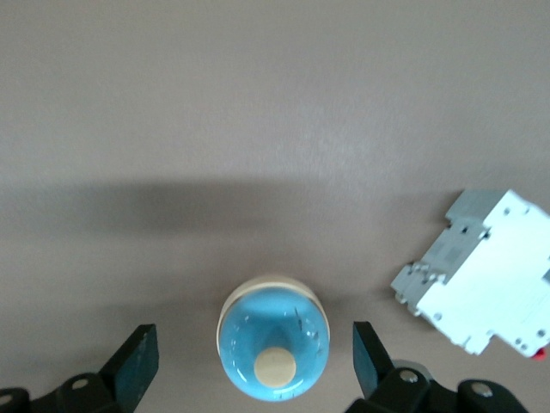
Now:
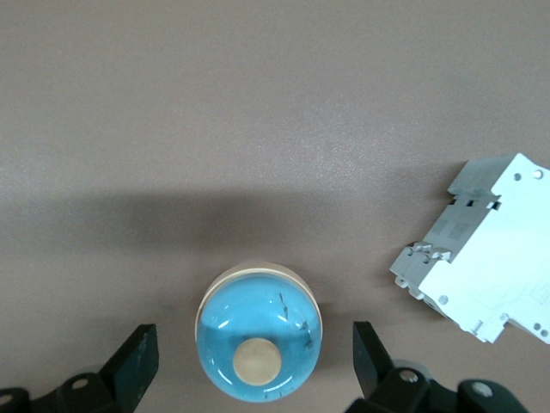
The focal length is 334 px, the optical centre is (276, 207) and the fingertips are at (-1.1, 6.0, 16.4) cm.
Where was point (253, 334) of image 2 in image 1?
[272, 343]
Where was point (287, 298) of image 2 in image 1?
[301, 312]
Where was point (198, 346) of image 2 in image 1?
[220, 351]
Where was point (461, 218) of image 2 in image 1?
[456, 244]
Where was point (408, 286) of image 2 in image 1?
[407, 302]
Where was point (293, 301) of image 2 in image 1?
[306, 313]
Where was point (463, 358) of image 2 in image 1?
[453, 366]
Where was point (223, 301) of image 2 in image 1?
[244, 313]
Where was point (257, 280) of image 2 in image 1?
[274, 294]
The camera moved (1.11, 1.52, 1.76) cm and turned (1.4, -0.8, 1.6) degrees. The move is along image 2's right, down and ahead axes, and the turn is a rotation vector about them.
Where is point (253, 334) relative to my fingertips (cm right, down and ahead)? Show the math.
Same point in image 1: (272, 343)
Lens distortion: small
With the camera's turn undone = (272, 343) rotated by (-1.4, 0.8, -1.6) degrees = (281, 353)
Disparity in x = 281 - 253 = 28 px
Pixels from centre = 281 - 276 = 5 px
Depth = (focal length * move right - pixels from centre * move ahead) / disparity = (334 * 1.11 - 5 * 1.76) / 28 = (370.74 - 8.8) / 28 = 361.94 / 28 = 12.9 cm
Right of the camera = (x - centre x) * depth / focal length = (253 - 276) * 12.9 / 334 = -0.9 cm
Down from the camera = (y - centre y) * depth / focal length = (334 - 207) * 12.9 / 334 = 4.9 cm
From the fingertips = (right, down, depth) - fingertips = (-0.9, 4.9, 12.9) - (-1.1, 6.0, 16.4) = (0.2, -1.1, -3.5) cm
Is that point where the fingertips would close? maybe
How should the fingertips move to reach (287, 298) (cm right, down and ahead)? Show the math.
Same point in image 1: (301, 312)
Lens distortion: small
With the camera's turn undone = (301, 312) rotated by (-1.4, 0.8, -1.6) degrees = (309, 320)
Disparity in x = 309 - 287 = 22 px
Pixels from centre = 309 - 276 = 33 px
Depth = (focal length * move right - pixels from centre * move ahead) / disparity = (334 * 1.11 - 33 * 1.76) / 22 = (370.74 - 58.08) / 22 = 312.66 / 22 = 14.2 cm
Right of the camera = (x - centre x) * depth / focal length = (287 - 276) * 14.2 / 334 = 0.5 cm
Down from the camera = (y - centre y) * depth / focal length = (298 - 207) * 14.2 / 334 = 3.9 cm
From the fingertips = (right, down, depth) - fingertips = (0.5, 3.9, 14.2) - (-1.1, 6.0, 16.4) = (1.6, -2.1, -2.2) cm
Is that point where the fingertips would close? no
